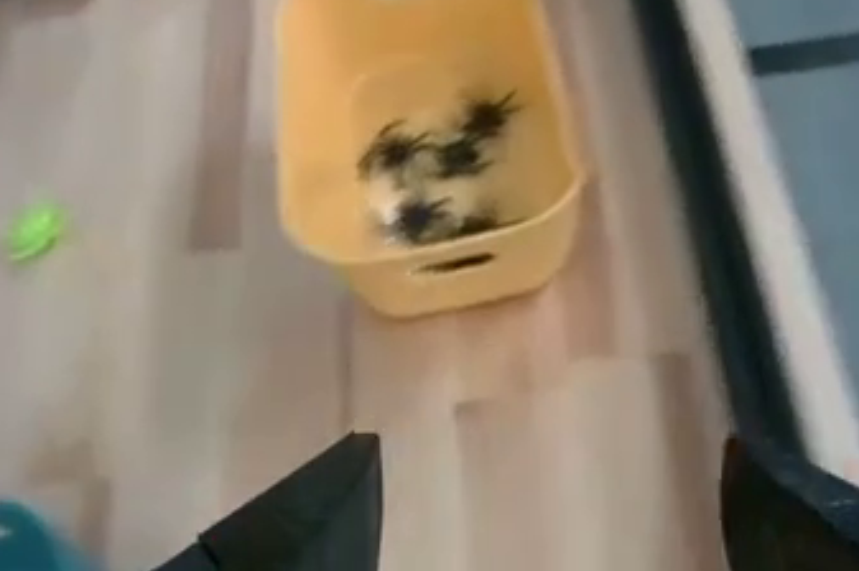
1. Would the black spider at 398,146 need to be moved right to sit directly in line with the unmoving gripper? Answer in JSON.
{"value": true}
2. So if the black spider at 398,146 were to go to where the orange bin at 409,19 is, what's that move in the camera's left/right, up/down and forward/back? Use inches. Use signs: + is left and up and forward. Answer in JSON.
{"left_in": -0.2, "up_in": 2.2, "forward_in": 0.2}
